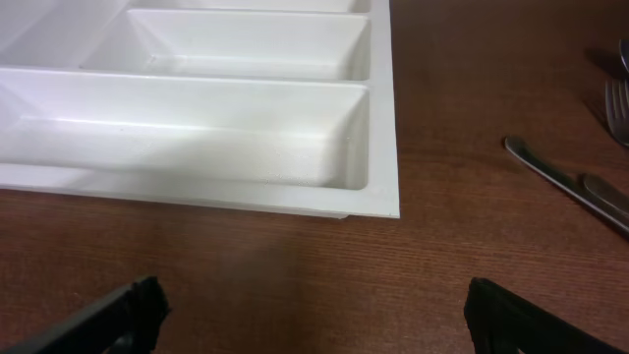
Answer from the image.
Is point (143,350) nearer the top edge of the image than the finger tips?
No.

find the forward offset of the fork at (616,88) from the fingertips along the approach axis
Looks like 239 mm.

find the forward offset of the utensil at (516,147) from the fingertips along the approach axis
Looks like 177 mm.

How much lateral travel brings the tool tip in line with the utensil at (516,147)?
Something like 168 mm right.

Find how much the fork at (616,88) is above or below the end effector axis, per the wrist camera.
Approximately 22 mm up.

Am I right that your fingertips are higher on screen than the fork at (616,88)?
No.

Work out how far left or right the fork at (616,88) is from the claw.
289 mm right, approximately.

